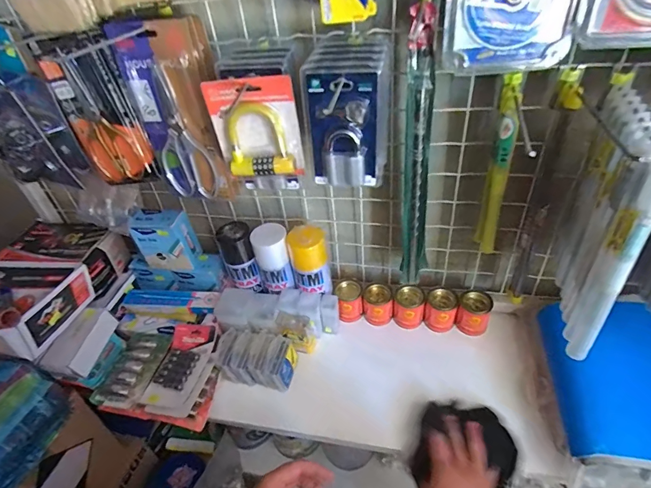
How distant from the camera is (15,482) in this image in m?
0.54

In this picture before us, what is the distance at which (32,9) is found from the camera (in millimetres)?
440

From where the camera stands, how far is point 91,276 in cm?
71.8

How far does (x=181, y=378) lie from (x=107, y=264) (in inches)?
11.53

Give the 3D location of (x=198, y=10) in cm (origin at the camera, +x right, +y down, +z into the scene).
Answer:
(-19.4, -35.6, 58.2)

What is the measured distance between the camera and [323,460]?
2.808ft

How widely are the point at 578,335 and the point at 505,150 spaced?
0.793 feet

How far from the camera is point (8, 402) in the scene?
554 mm

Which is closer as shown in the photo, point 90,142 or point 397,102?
point 397,102

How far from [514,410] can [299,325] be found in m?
0.38

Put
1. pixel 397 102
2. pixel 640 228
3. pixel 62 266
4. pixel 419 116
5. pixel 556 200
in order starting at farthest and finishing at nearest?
pixel 62 266 → pixel 556 200 → pixel 397 102 → pixel 419 116 → pixel 640 228

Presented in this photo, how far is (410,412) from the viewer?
0.61 meters

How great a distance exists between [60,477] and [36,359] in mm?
200

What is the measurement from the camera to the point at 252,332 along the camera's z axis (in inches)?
26.95

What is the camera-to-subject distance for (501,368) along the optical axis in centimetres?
65.5

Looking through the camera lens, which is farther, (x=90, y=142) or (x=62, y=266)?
(x=62, y=266)

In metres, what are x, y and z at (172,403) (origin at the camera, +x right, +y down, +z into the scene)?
(-0.247, 0.258, 0.618)

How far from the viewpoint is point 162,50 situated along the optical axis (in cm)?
49.6

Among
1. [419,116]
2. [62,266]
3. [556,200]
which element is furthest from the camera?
[62,266]

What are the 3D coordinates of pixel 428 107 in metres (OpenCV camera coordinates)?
(0.129, -0.171, 0.477)

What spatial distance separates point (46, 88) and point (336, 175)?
1.556 feet

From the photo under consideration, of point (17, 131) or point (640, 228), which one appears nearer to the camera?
point (640, 228)

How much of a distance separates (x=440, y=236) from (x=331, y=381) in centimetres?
35.5
